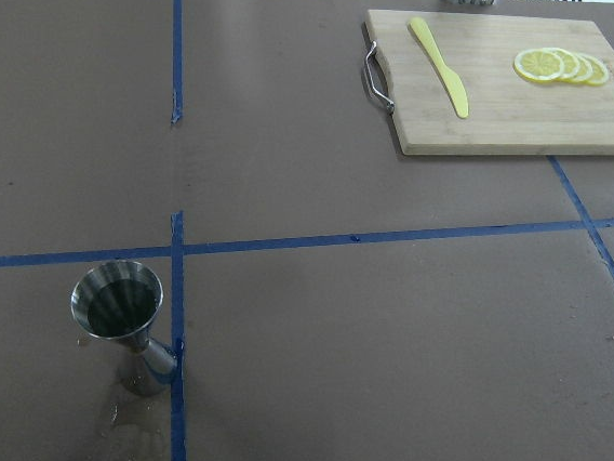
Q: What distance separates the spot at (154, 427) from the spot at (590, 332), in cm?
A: Straight line: 36.4 cm.
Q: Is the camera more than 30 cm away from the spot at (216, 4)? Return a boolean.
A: true
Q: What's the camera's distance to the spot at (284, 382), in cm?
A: Estimated at 37.8 cm.
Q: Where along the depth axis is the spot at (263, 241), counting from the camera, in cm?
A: Around 44.7 cm.
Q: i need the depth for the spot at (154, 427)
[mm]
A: I'd say 351 mm.
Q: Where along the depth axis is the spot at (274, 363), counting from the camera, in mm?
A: Approximately 386 mm.
